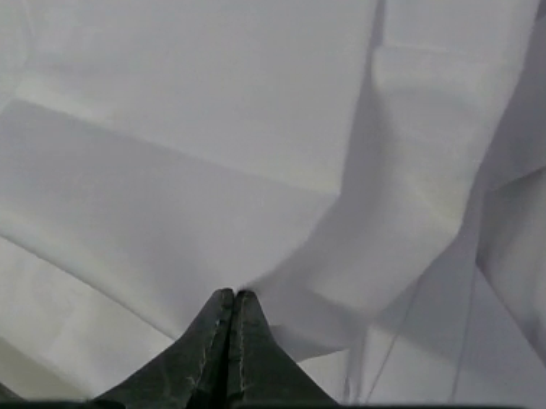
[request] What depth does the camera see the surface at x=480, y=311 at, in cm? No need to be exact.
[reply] I'd say 22 centimetres.
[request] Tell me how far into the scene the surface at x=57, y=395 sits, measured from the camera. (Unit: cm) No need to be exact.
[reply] Depth: 33 centimetres.
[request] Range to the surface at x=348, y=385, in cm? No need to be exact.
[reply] It's 25 centimetres away.
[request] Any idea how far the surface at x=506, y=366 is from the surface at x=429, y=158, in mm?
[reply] I get 88 millimetres.
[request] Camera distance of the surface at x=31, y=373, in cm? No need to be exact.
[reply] Approximately 34 centimetres.
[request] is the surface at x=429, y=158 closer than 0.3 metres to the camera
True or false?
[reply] True.
